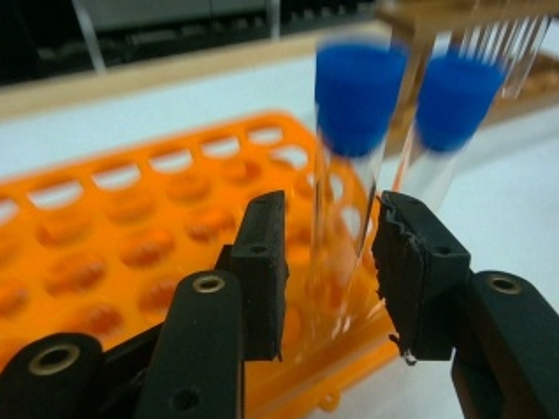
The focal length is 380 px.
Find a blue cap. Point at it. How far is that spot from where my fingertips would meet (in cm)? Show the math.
Where the fingertips would meet: at (329, 237), depth ≈ 11.4 cm
Blue cap: at (361, 66), depth ≈ 6.0 cm
Ahead = object depth − fingertip depth = 6.0 − 11.4 = -5.4 cm
Right of the fingertips ≈ 0.1 cm
Down from the fingertips ≈ -3.0 cm
Straight-line distance = √(ahead² + right² + down²) = √((-5.4)² + 0.1² + (-3.0)²) = 6.2 cm
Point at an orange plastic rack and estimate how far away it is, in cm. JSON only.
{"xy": [62, 249], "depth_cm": 12.7}
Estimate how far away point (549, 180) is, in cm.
24.3
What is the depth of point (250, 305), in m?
0.074
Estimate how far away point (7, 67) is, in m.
1.371
